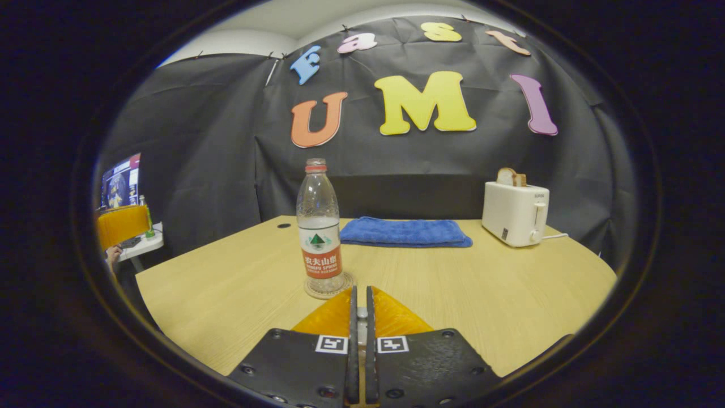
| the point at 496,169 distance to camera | 18 inches |
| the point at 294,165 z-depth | 31 inches |
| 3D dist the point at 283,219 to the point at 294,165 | 11 inches |
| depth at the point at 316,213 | 9 inches |
